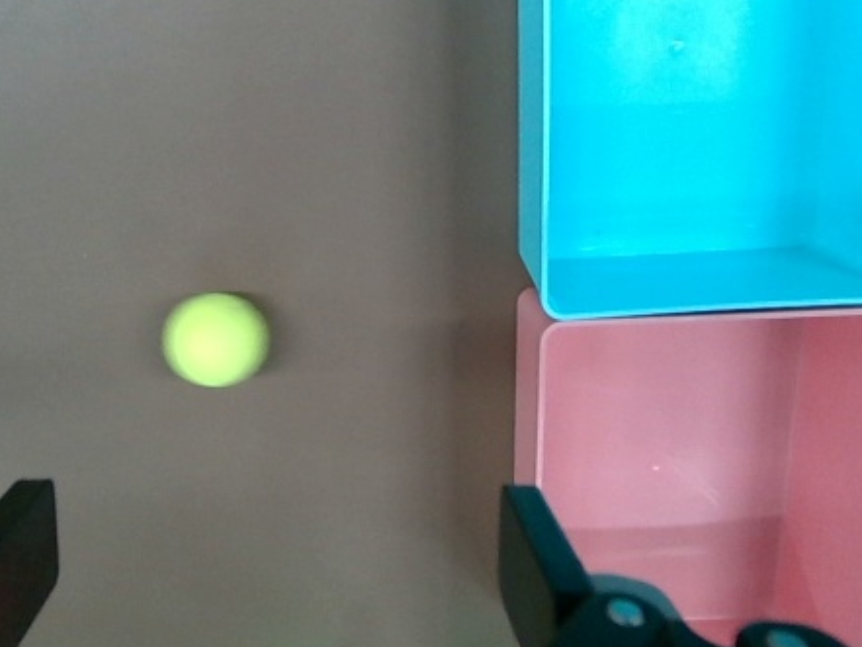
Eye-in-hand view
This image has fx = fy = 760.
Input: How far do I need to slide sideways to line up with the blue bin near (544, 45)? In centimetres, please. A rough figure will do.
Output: right: 13 centimetres
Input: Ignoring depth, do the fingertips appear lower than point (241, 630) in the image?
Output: no
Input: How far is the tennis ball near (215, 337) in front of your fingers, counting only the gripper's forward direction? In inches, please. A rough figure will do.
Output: approximately 14 inches
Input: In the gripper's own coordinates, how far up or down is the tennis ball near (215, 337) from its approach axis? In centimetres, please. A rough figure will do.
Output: down: 6 centimetres
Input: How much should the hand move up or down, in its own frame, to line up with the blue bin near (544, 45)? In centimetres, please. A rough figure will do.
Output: up: 13 centimetres
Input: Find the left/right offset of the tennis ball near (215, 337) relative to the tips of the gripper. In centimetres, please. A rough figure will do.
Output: left: 7 centimetres
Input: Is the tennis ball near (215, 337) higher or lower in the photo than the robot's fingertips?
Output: higher
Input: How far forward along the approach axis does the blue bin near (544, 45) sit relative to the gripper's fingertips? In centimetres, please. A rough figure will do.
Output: approximately 29 centimetres
